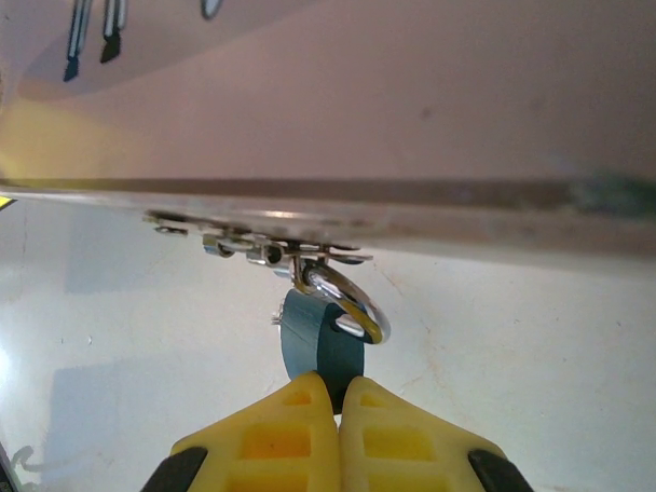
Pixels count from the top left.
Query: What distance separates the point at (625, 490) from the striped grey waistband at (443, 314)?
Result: I don't see the striped grey waistband anywhere in the frame.
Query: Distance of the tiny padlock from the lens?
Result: 9.3 cm
